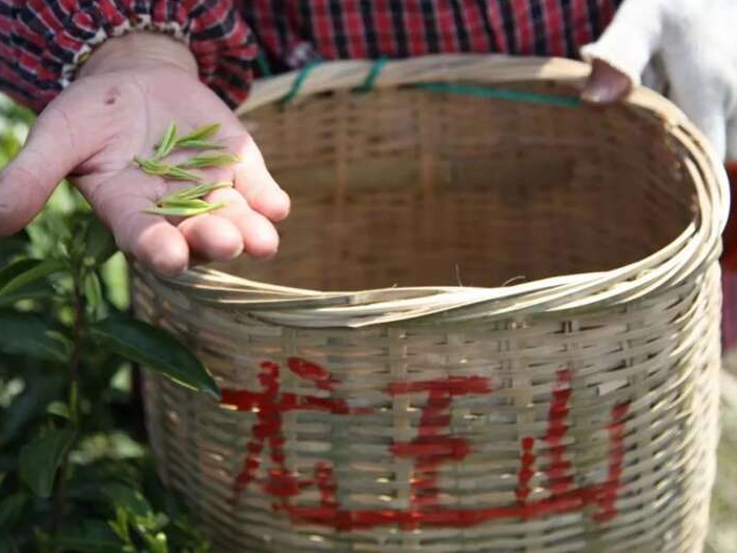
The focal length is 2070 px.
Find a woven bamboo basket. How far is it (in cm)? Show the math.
Position in the image: (456, 321)
Opposite edges: (149, 430), (721, 228)
Span in pixels = sqrt((721 - 149)**2 + (430 - 228)**2) = 607 px
Physical span ~ 29.5 cm
Depth = focal length * physical span / span in pixels = 2070 * 29.5 / 607 = 100.6 cm
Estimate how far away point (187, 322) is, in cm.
99.6
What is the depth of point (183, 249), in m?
0.904
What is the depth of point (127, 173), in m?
0.966
